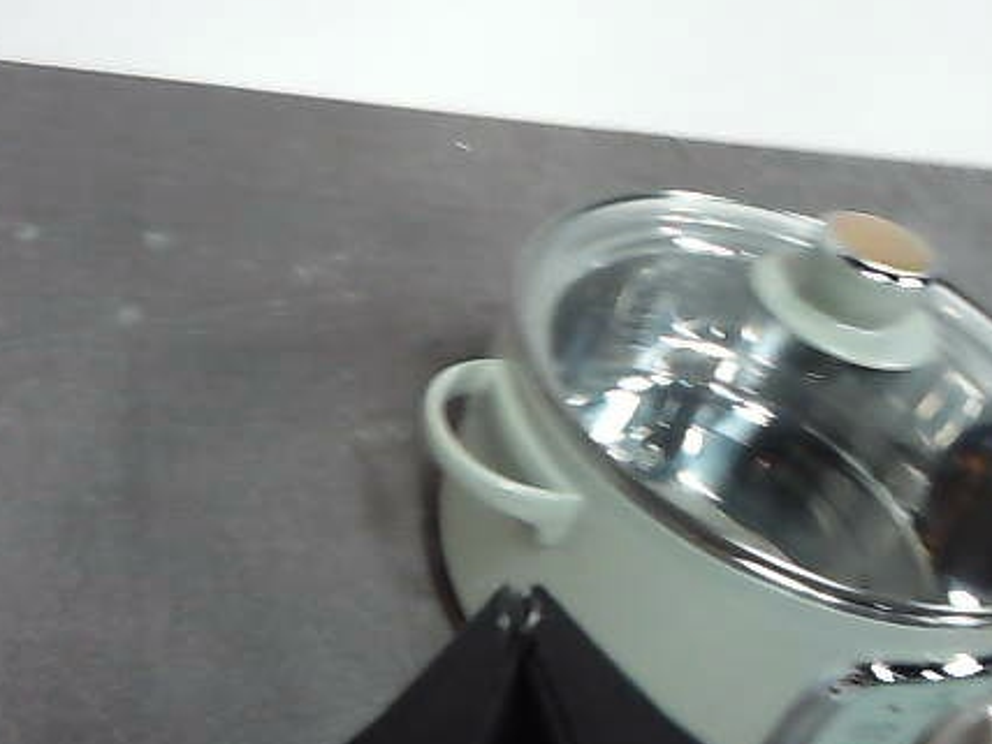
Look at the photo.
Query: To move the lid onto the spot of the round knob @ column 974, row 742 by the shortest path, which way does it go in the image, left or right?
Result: right
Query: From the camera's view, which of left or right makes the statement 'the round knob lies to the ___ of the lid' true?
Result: right
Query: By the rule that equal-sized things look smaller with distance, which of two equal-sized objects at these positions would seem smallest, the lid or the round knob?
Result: the lid
